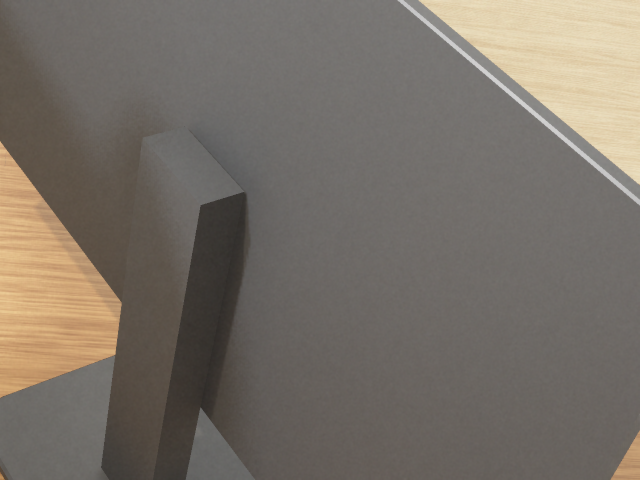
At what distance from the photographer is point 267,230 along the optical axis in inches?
22.61

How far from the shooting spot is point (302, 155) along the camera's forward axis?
0.532 meters

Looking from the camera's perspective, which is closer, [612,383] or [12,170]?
[612,383]

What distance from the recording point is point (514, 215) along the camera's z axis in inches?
17.05

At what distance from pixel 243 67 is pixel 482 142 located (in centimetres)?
15.5

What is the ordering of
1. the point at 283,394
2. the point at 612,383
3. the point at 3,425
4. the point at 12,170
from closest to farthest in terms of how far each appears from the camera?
the point at 612,383, the point at 283,394, the point at 3,425, the point at 12,170

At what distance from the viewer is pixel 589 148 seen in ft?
1.317

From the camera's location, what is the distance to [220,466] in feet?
2.590

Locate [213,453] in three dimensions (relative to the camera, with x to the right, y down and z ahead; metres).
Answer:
(-0.071, 0.142, 0.796)

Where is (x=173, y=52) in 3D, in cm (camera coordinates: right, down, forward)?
(-7.3, -9.4, 59.9)

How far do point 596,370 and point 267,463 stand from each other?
0.865ft

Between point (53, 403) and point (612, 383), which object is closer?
point (612, 383)

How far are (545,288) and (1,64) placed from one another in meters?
0.478

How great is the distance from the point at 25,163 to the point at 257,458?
28.0 centimetres

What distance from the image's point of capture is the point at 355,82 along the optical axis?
1.596 ft

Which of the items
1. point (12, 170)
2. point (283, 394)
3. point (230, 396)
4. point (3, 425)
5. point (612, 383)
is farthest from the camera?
point (12, 170)

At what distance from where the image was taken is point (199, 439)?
803 mm

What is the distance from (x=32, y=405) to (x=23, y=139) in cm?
17.7

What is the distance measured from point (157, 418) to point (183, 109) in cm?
18.2

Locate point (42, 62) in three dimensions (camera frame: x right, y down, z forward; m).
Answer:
(-0.170, -0.109, 0.732)

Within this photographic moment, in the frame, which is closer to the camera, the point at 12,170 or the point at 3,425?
the point at 3,425

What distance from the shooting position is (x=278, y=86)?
53.2 cm

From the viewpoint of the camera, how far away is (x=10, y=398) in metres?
0.797
